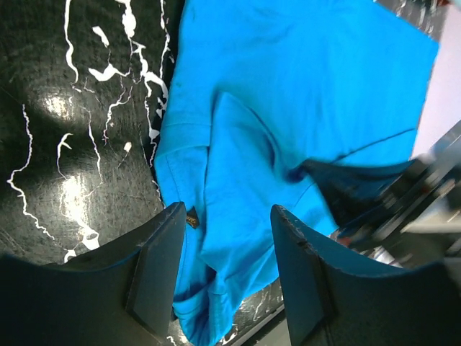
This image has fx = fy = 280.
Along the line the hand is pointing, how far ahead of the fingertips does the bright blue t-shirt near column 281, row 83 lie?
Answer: 6.5 inches
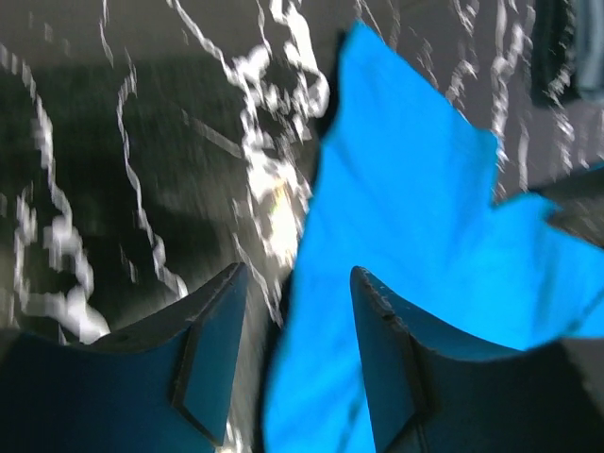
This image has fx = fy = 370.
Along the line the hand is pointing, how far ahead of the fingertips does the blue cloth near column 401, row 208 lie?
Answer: 3.3 inches
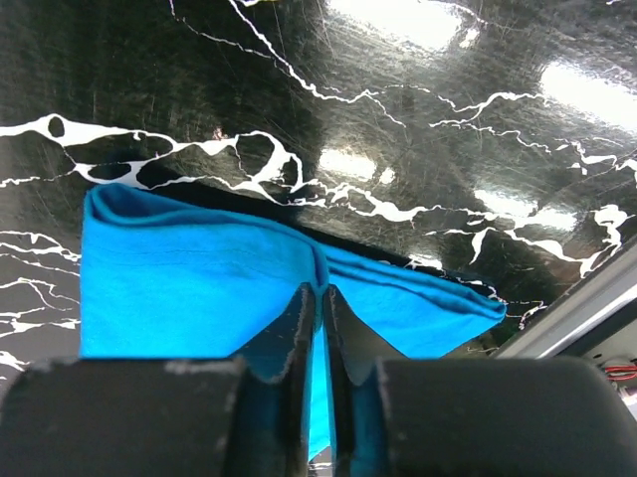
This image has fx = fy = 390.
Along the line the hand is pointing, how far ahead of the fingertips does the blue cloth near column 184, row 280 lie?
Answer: 0.4 inches
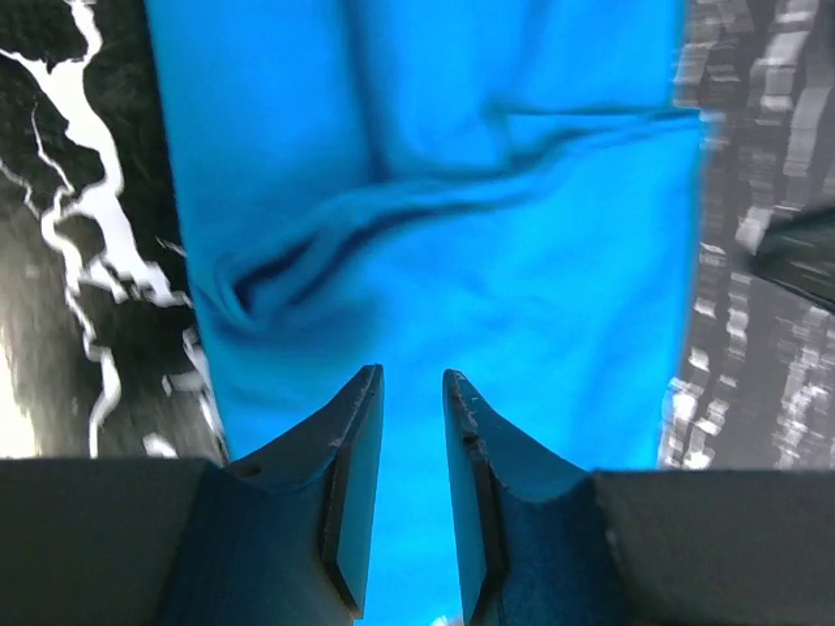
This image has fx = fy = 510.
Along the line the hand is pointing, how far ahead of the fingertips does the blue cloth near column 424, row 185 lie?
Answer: 1.9 inches
